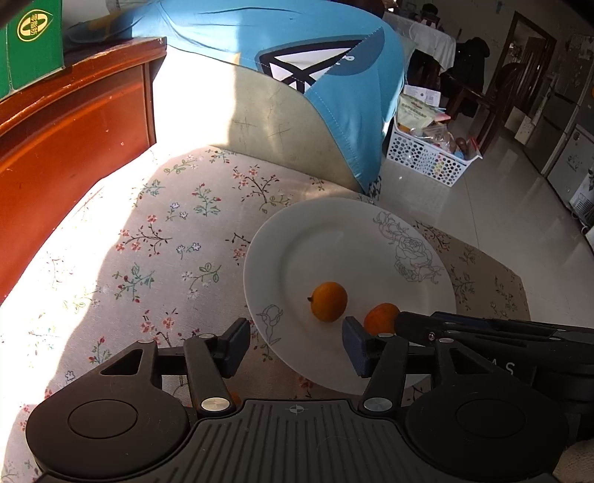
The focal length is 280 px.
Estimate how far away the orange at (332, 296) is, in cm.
22.4
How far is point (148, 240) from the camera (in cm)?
24.5
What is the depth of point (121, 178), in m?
0.290
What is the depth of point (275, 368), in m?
0.196
